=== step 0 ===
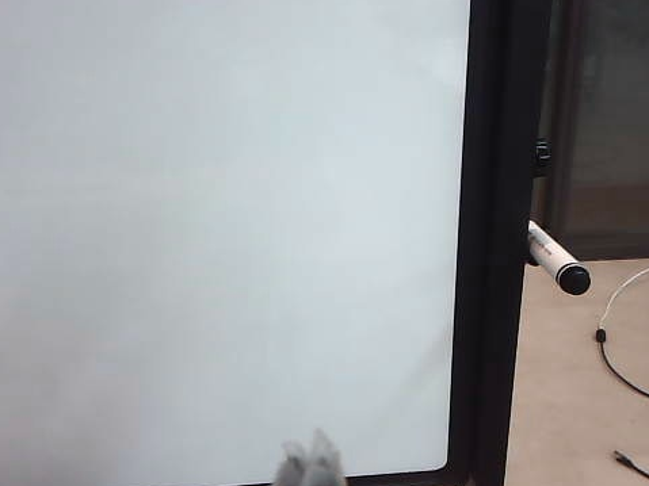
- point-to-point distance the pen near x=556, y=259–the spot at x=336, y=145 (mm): 127
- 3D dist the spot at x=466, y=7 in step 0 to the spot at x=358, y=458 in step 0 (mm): 287
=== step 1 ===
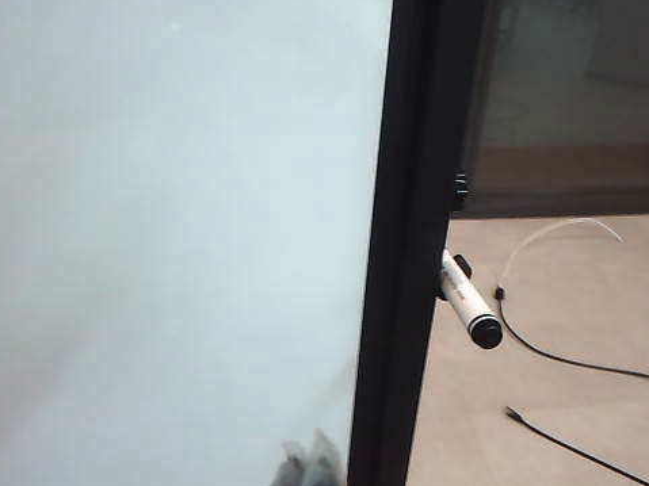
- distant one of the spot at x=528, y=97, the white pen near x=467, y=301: spot at x=528, y=97
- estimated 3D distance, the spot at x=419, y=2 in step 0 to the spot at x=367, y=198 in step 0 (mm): 104
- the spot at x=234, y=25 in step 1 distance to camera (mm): 256
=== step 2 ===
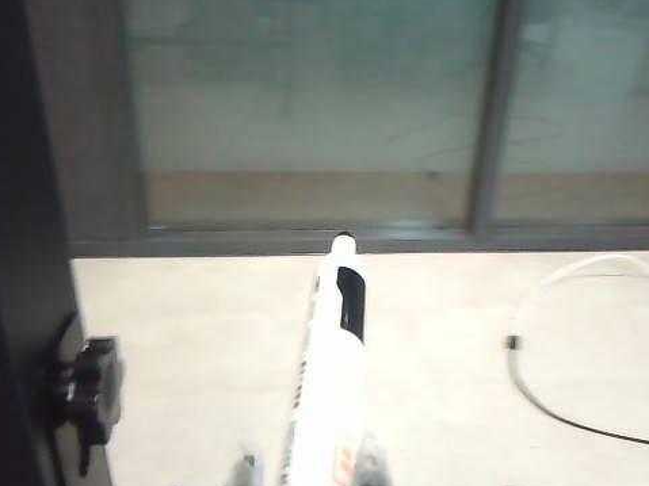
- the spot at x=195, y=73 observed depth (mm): 1601
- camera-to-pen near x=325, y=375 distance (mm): 129
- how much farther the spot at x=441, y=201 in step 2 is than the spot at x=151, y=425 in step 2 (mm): 591
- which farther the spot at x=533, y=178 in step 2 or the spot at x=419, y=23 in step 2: spot at x=533, y=178 in step 2
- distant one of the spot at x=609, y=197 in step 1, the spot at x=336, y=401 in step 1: spot at x=609, y=197 in step 1
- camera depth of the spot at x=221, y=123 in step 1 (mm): 275
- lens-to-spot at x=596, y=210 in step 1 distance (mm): 2203
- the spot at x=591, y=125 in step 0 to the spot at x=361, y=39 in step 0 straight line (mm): 1792
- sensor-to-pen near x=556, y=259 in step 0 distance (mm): 307
